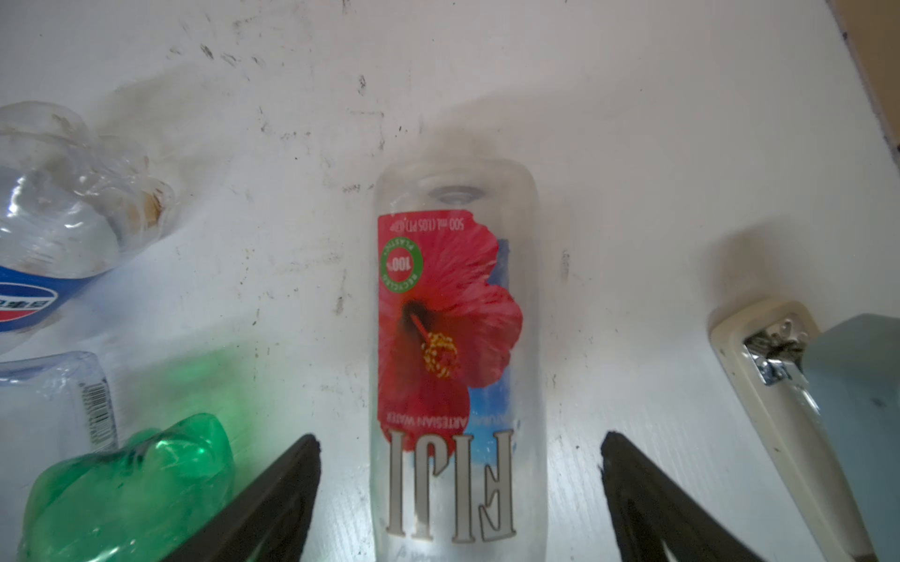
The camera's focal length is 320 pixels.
If this photo were rotated 90 degrees clockwise, would the green bottle at (117,506) be above or below the red-flower bottle at (457,381)?
=> above
Sorting the image centre and the green bottle at (117,506) by x ascending, which comes first, the centre or the object?
=> the object
If the picture were rotated 90 degrees clockwise, would the red-flower bottle at (457,381) appear below or above the blue-capped Pepsi bottle at (104,229)?
=> below
